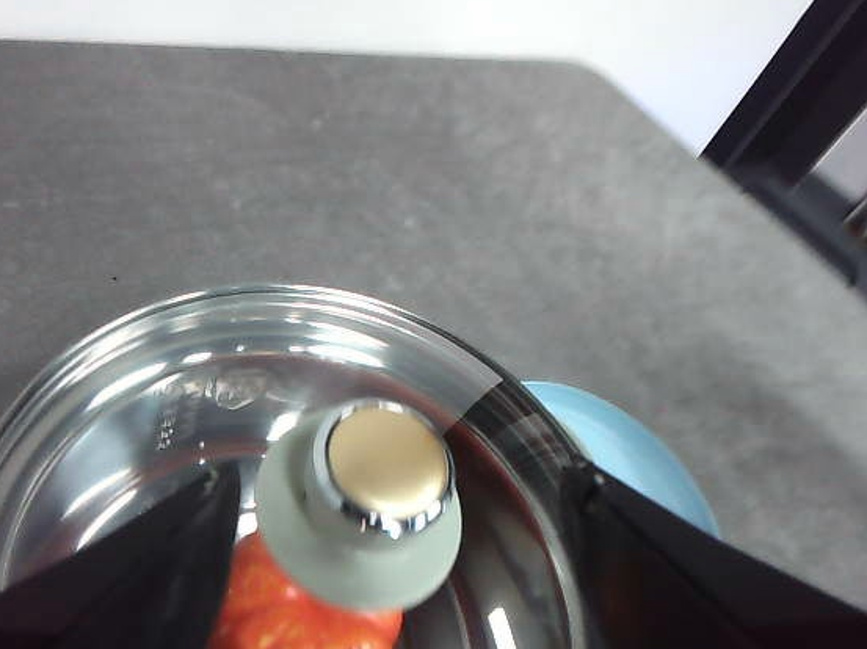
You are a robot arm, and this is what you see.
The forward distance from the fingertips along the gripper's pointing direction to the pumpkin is 9.2 cm.
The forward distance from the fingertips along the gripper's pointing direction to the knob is 6.3 cm.
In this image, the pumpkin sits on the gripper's left.
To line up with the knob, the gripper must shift left.
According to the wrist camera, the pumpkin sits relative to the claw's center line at 12.5 cm down.
